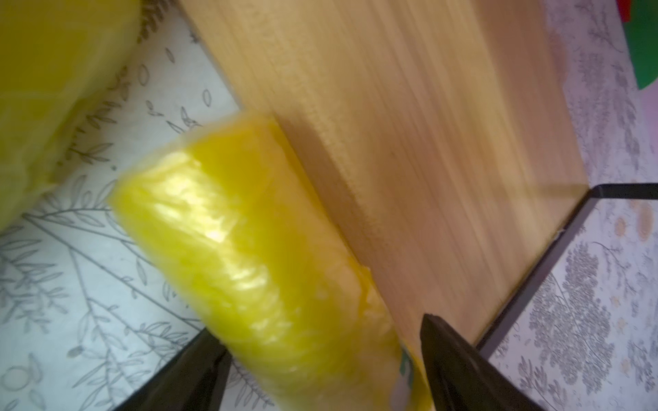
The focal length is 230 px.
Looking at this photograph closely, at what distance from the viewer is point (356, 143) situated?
10.9cm

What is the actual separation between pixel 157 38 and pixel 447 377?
152 mm

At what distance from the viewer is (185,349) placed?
74mm

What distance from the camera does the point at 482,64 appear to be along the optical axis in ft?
0.447

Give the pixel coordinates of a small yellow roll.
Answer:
(248, 248)

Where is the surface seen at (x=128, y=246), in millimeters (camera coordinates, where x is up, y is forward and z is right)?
(-16, 86, -73)

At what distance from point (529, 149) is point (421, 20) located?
111 mm

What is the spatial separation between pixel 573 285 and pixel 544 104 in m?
0.153

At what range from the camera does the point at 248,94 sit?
0.092 metres

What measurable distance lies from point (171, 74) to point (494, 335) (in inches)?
8.53

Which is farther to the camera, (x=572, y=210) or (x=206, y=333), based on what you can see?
(x=572, y=210)

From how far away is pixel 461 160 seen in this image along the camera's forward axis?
0.133 meters

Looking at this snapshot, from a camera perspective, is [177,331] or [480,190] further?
[480,190]

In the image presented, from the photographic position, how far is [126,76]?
3.30 inches

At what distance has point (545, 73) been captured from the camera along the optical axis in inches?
6.33

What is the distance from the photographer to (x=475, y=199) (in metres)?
0.138

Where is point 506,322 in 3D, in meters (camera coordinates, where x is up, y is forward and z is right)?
(-0.073, 0.150, 0.118)

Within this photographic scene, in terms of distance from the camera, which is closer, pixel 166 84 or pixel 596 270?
pixel 166 84
